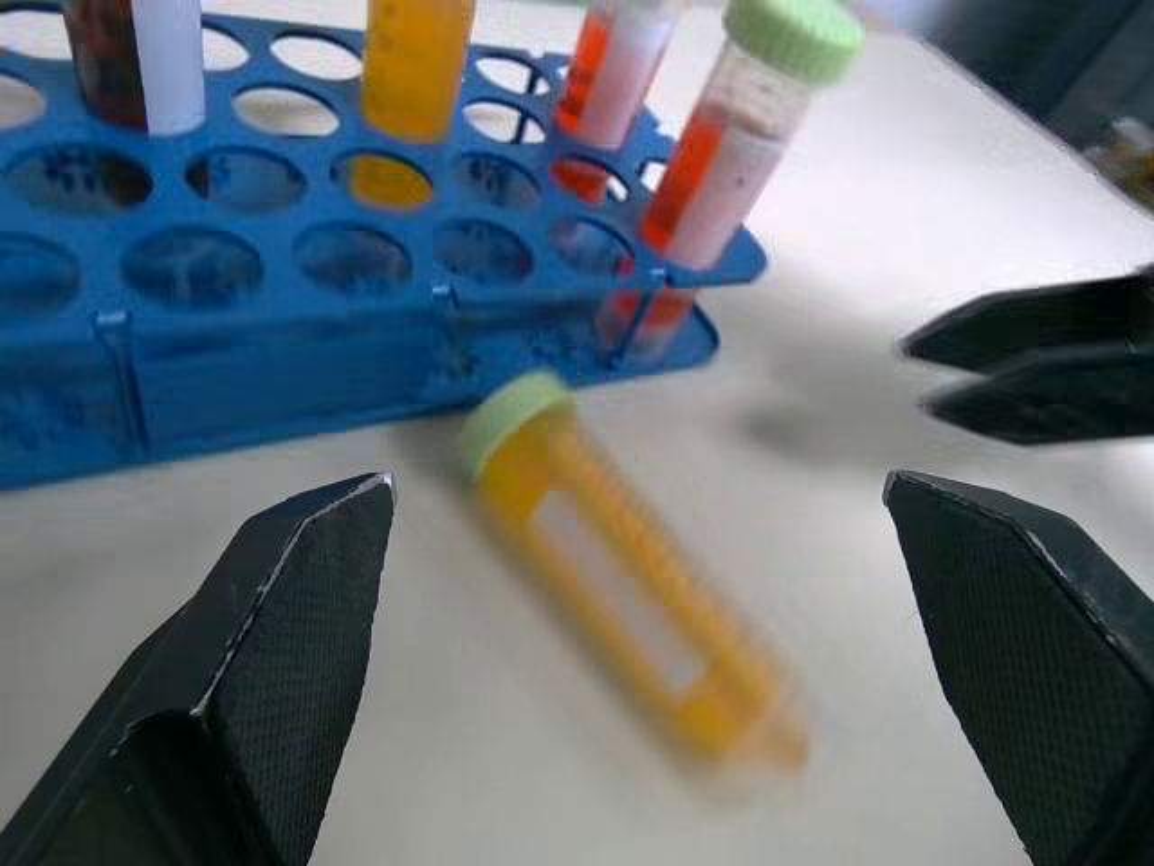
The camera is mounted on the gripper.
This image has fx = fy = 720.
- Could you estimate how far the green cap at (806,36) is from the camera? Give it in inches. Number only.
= 7.0
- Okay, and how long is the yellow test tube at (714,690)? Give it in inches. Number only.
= 4.5
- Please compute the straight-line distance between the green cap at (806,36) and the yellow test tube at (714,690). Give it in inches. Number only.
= 6.5
